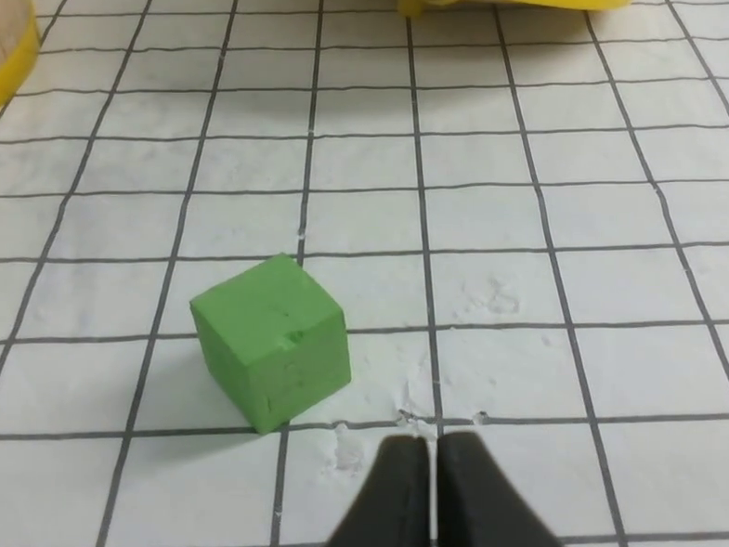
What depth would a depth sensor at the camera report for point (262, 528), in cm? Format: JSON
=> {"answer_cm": 24.2}
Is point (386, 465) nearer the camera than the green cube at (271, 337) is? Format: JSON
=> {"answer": true}
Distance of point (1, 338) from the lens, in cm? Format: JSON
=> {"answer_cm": 29.8}
